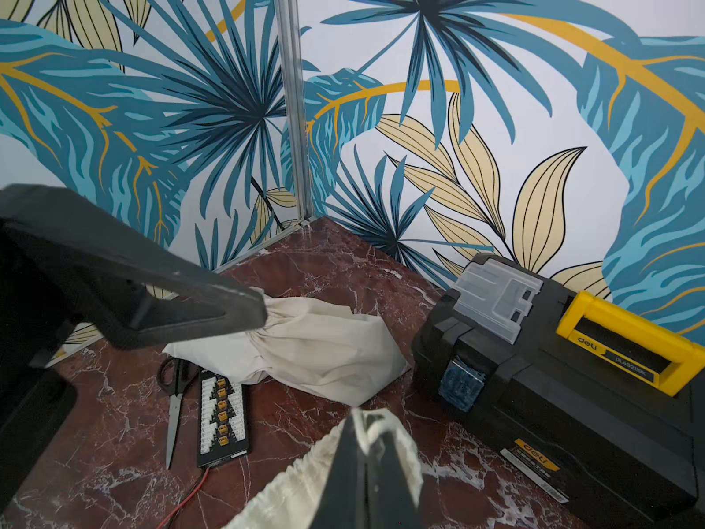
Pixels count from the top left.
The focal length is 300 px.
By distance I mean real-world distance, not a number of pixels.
As the crow flies, the spot at pixel <257, 80> to the spot at pixel <655, 222> is 72.1 centimetres.
A string stretched from the spot at pixel <564, 35> to the spot at pixel <674, 45> would measure 10.8 centimetres.
The z-distance from the camera to the spot at pixel <564, 35> is 35.5 centimetres.
